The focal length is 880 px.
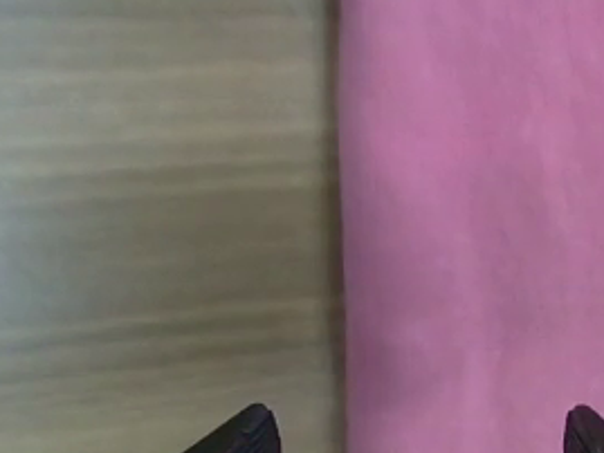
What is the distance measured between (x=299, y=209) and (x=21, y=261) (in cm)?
5.2

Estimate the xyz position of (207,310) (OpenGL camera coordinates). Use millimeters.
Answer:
(-18, -17, -179)

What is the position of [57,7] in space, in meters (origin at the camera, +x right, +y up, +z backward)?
(-0.040, 0.036, -0.160)

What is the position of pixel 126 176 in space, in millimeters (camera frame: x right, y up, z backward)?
(-31, 9, -169)

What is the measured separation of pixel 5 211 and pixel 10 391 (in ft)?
0.12

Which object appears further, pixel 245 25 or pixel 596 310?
pixel 596 310

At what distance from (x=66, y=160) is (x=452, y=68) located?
73 mm

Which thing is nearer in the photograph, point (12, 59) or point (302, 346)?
point (12, 59)

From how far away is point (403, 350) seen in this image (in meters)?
0.19

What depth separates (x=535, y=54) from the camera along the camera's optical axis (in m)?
0.17

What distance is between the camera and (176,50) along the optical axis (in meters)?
0.16

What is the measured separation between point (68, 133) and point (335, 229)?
0.05m

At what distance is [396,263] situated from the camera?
181 mm

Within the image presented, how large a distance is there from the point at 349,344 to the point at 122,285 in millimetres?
46

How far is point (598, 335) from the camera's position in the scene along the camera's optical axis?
0.19 m

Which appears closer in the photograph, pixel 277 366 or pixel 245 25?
pixel 245 25

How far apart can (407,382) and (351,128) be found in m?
0.06

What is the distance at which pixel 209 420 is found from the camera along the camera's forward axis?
0.611 ft

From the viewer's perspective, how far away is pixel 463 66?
0.17 m

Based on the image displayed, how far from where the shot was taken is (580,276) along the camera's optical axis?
187 mm

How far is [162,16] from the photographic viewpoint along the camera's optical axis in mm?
162
